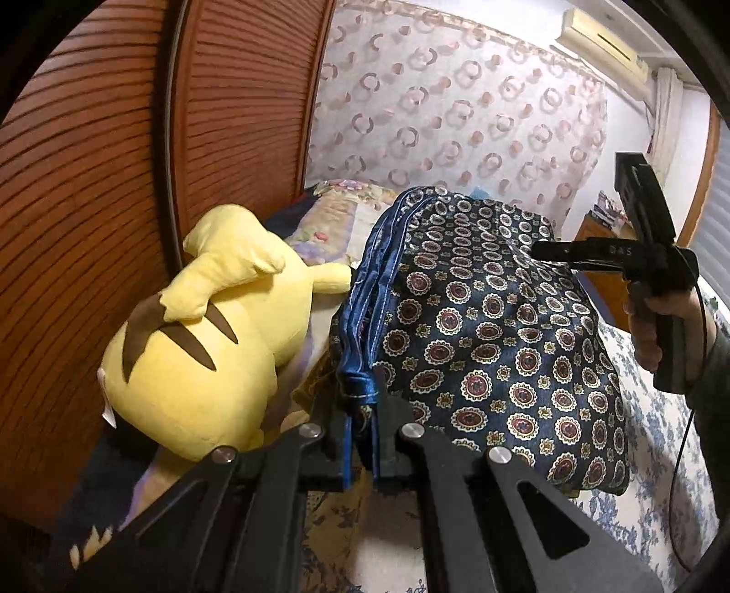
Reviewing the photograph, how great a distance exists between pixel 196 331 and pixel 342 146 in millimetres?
1848

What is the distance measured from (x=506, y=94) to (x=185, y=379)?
2159 millimetres

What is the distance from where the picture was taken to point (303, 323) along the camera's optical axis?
44.4 centimetres

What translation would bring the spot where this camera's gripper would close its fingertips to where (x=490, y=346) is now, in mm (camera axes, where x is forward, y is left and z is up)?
(17, -73, 11)

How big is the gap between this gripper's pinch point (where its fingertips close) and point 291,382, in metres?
0.324

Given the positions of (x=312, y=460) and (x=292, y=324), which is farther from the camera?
(x=292, y=324)

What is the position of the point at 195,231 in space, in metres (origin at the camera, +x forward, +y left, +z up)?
(0.348, 0.242, 0.105)

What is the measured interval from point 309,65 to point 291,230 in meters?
0.643

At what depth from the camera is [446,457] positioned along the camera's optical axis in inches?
2.58

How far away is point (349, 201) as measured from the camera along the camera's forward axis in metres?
1.064

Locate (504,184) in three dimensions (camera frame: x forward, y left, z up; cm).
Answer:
(170.1, -102.1, 85.5)

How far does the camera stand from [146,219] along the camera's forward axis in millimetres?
376

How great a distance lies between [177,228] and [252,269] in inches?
10.28

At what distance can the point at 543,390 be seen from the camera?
13.0cm

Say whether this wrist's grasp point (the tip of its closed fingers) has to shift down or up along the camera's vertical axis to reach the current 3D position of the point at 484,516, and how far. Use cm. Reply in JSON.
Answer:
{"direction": "down", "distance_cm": 1.9}

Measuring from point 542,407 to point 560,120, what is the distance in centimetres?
220.4

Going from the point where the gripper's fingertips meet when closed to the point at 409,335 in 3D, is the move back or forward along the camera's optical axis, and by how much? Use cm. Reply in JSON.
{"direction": "forward", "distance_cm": 2.2}

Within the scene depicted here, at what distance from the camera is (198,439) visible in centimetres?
23.6

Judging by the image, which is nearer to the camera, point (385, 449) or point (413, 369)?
point (385, 449)

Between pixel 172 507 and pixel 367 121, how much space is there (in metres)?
2.019

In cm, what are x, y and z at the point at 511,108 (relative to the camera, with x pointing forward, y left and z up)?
(135.9, -100.8, 132.7)

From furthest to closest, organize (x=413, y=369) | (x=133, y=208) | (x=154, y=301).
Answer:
(x=133, y=208) > (x=154, y=301) > (x=413, y=369)

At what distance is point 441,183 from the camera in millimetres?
1794

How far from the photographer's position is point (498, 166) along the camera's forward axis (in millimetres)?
1641

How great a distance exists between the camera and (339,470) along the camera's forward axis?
0.065 m

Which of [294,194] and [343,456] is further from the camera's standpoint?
[294,194]

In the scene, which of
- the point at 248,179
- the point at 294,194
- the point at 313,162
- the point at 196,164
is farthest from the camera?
the point at 313,162
